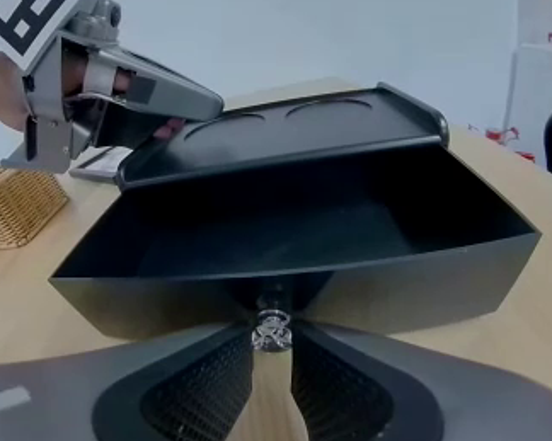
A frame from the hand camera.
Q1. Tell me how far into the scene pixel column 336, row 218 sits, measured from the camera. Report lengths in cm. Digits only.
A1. 18.8

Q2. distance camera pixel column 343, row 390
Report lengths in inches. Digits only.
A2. 2.9

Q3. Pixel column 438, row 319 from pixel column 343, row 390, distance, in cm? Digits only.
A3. 8.6

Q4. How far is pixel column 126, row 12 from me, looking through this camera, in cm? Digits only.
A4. 54.1

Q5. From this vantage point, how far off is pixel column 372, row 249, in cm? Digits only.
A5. 15.7

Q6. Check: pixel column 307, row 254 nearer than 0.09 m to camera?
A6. no

